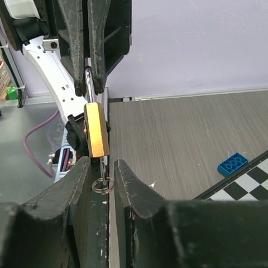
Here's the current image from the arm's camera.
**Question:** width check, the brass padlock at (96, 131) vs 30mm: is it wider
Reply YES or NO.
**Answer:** NO.

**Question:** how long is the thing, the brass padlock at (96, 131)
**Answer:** Approx. 32mm.

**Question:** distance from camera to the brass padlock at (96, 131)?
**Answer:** Approx. 136mm.

